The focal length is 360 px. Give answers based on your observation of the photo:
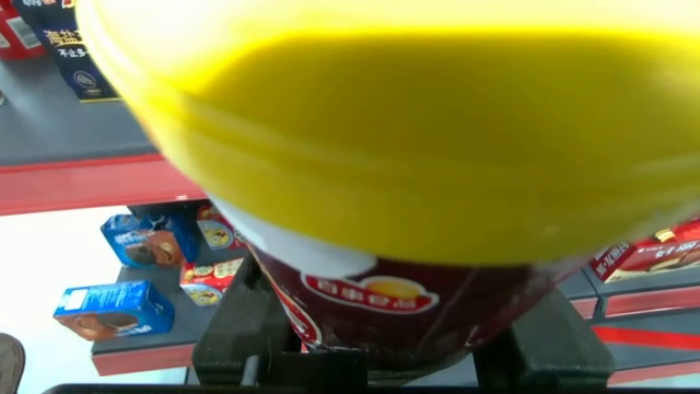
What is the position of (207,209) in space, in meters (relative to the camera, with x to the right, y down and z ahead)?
(-0.246, 0.015, 0.624)

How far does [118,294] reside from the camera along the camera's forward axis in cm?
52.4

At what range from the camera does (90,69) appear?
0.976 feet

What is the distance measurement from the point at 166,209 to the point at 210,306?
18.2 cm

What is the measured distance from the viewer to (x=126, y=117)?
12.06 inches

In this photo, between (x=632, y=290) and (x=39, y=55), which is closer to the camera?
(x=39, y=55)

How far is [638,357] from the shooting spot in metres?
0.654

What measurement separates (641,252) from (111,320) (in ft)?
2.722

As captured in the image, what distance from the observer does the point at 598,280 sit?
2.128ft

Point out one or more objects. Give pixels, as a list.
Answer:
- yellow lid [416, 142]

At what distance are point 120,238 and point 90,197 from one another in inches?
14.94

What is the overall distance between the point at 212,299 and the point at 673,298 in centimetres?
80.9

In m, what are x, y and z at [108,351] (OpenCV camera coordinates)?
(-0.376, 0.236, 0.559)

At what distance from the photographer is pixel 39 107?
319mm

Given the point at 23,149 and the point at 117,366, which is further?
the point at 117,366

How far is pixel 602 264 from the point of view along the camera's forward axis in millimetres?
638

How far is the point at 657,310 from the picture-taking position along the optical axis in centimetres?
66.9
